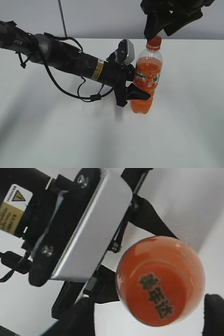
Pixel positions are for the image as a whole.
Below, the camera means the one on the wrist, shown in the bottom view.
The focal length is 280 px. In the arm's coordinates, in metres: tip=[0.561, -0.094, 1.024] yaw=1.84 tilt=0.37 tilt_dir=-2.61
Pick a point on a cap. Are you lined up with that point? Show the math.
Cap: at (161, 281)
Going straight down, the gripper lands at: (150, 316)
Error right in the picture ≈ 0.005 m
Error up in the picture ≈ 0.015 m
Picture right, in the arm's axes = (cos(yaw), sin(yaw)) = (cos(1.84), sin(1.84)) = (-0.266, 0.964)
Picture up, in the arm's axes = (-sin(yaw), cos(yaw)) = (-0.964, -0.266)
Move = error right · picture right + error up · picture up = 0.005 · (-0.266, 0.964) + 0.015 · (-0.964, -0.266) = (-0.016, 0.001) m
New position = tip + move = (0.561, -0.094) + (-0.016, 0.001) = (0.545, -0.093) m
Length of the move = √((-0.016)² + 0.001²) = 0.016 m
Lined up (within 0.02 m)? 0.016 < 0.02, so yes
